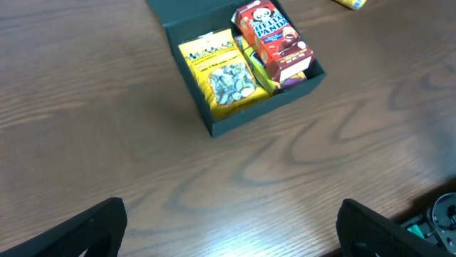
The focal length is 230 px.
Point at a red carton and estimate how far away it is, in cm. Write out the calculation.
Position in the image: (283, 51)
Edges: (256, 49), (291, 25)
Span in the image = √((291 − 256)² + (49 − 25)²) = 42 px
Physical span ≈ 6.5 cm
Distance from the camera = focal length × physical span ÷ span in the image = 230 × 6.5 ÷ 42 = 35.6 cm
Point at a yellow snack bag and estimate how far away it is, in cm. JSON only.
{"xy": [231, 91], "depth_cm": 39.0}
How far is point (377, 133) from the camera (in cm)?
42.6
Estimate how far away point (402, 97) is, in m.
0.450
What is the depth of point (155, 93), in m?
0.417
